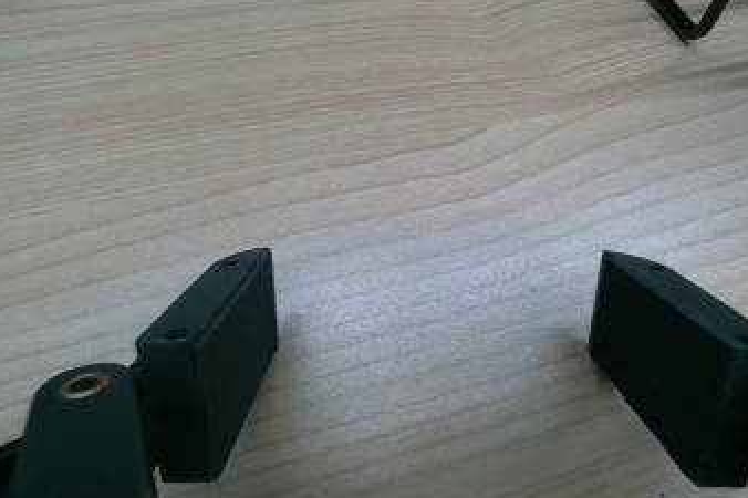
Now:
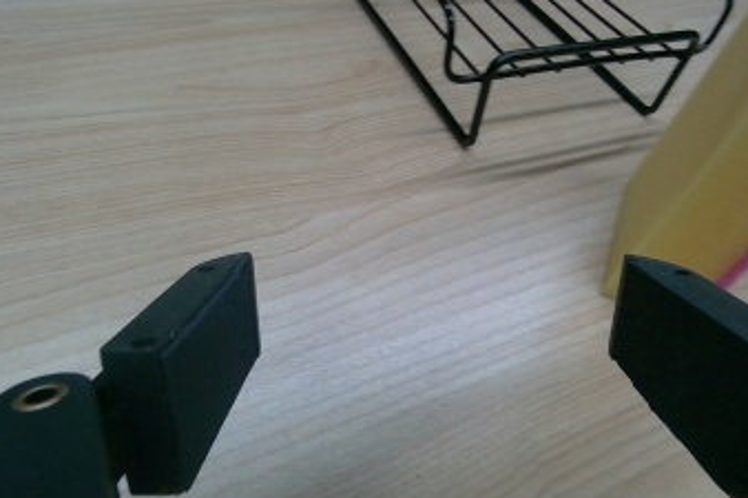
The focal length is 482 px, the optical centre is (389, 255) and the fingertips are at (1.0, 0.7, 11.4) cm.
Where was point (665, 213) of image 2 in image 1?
out of view
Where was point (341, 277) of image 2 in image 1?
[533, 208]
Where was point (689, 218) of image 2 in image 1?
out of view
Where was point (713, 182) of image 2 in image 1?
out of view
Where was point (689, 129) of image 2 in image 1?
out of view
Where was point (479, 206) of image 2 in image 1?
[714, 122]
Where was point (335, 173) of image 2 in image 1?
[513, 71]
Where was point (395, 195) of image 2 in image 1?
[595, 103]
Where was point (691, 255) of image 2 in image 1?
out of view
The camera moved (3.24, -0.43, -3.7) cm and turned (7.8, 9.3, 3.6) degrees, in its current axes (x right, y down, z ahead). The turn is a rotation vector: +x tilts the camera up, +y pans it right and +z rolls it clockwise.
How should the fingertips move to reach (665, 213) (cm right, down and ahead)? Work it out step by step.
In image 1: out of view, so can't triangulate
Depth by eye ~ 14.1 cm
Right of the camera = (x - centre x) * depth / focal length = (665 - 389) * 14.1 / 482 = 8.1 cm
Down from the camera = (y - centre y) * depth / focal length = (213 - 255) * 14.1 / 482 = -1.2 cm
Offset = (right, down, depth) - fingertips = (8.1, -1.2, 14.1) - (1.0, 0.7, 11.4) = (7.1, -1.9, 2.7) cm
Between the fingers? no
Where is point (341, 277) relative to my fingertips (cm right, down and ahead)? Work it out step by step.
In image 1: (533, 208)
Lens distortion: small
Without the rotation = (533, 208) rotated by (-7.8, -9.3, -3.6) degrees = (449, 268)
Parallax in x = 449 - 341 = 108 px
Pixels from centre = 449 - 389 = 60 px
Depth = (focal length * move right - pixels from centre * move ahead) / parallax = (482 * 3.24 - 60 * (-3.7)) / 108 = (1561.68 - (-222)) / 108 = 1783.68 / 108 = 16.5 cm
Right of the camera = (x - centre x) * depth / focal length = (341 - 389) * 16.5 / 482 = -1.6 cm
Down from the camera = (y - centre y) * depth / focal length = (277 - 255) * 16.5 / 482 = 0.8 cm
Offset = (right, down, depth) - fingertips = (-1.6, 0.8, 16.5) - (1.0, 0.7, 11.4) = (-2.6, 0.1, 5.1) cm
Between the fingers? no
